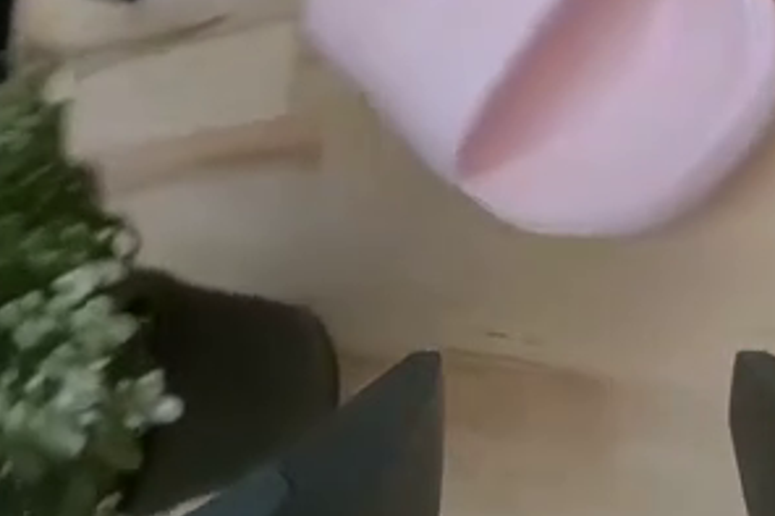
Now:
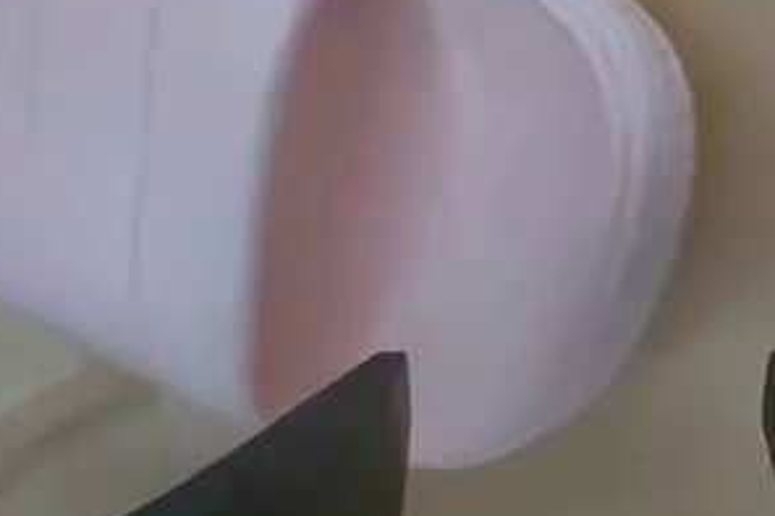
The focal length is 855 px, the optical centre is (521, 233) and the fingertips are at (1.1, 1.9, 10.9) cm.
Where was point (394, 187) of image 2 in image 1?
[599, 61]
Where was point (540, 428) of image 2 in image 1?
[605, 230]
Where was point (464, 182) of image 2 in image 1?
[642, 73]
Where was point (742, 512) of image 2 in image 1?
[712, 329]
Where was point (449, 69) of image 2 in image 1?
[662, 6]
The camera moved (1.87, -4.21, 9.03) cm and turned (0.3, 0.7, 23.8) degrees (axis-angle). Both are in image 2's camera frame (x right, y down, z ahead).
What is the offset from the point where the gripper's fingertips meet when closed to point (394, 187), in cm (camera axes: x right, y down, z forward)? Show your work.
Same point in image 1: (599, 61)
Lens distortion: small
Without the rotation = (599, 61) rotated by (-0.3, -0.7, -23.8) degrees = (514, 51)
Shift in y = 51 - 187 = -136 px
Pixels from centre = 51 - 233 = -182 px
Depth = (focal length × move down - pixels from centre × move ahead) / shift = (855 × (-4.21) - (-182) × 9.03) / (-136) = (-3599.55 - (-1643.46)) / (-136) = -1956.09 / (-136) = 14.4 cm
Right of the camera = (x - centre x) × depth / focal length = (394 - 521) × 14.4 / 855 = -2.1 cm
Down from the camera = (y - centre y) × depth / focal length = (187 - 233) × 14.4 / 855 = -0.8 cm
From the fingertips = (right, down, depth) - fingertips = (-2.1, -0.8, 14.4) - (1.1, 1.9, 10.9) = (-3.2, -2.7, 3.5) cm
Is that point where the fingertips would close? no
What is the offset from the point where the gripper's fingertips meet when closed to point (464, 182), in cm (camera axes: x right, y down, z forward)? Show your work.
Same point in image 1: (642, 73)
Lens distortion: small
Without the rotation = (642, 73) rotated by (-0.3, -0.7, -23.8) degrees = (558, 45)
Shift in y = 45 - 182 = -137 px
Pixels from centre = 45 - 233 = -188 px
Depth = (focal length × move down - pixels from centre × move ahead) / shift = (855 × (-4.21) - (-188) × 9.03) / (-137) = (-3599.55 - (-1697.64)) / (-137) = -1901.91 / (-137) = 13.9 cm
Right of the camera = (x - centre x) × depth / focal length = (464 - 521) × 13.9 / 855 = -0.9 cm
Down from the camera = (y - centre y) × depth / focal length = (182 - 233) × 13.9 / 855 = -0.8 cm
From the fingertips = (right, down, depth) - fingertips = (-0.9, -0.8, 13.9) - (1.1, 1.9, 10.9) = (-2.0, -2.7, 3.0) cm
Is that point where the fingertips would close? no
